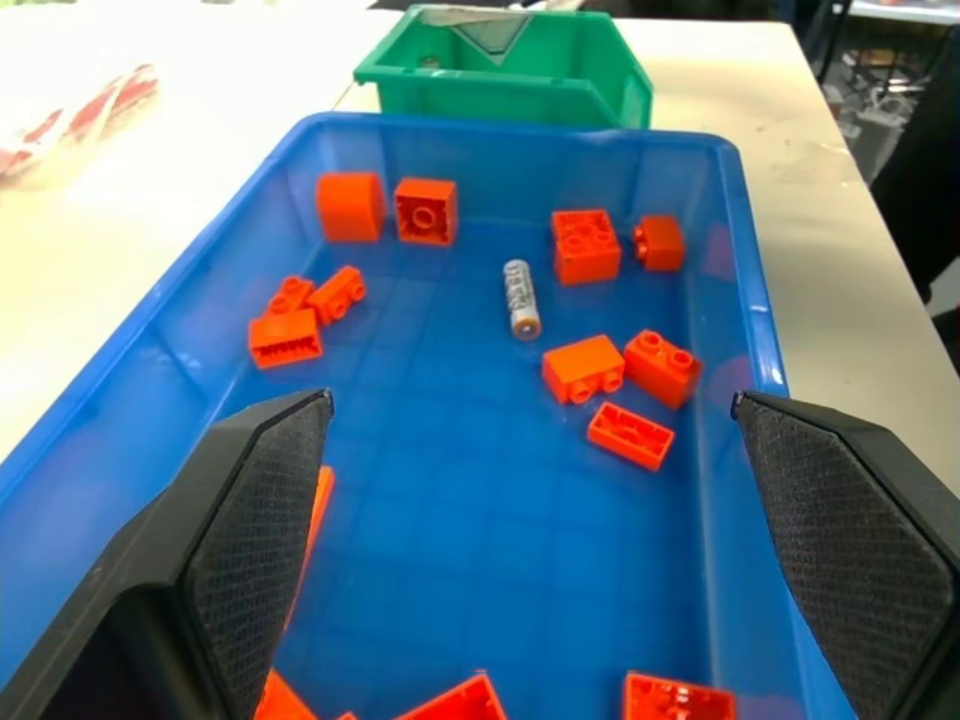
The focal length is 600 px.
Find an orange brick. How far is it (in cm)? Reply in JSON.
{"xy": [581, 368], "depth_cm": 24.6}
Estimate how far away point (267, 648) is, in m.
0.072
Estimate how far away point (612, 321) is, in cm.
28.4
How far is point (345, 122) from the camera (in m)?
0.321
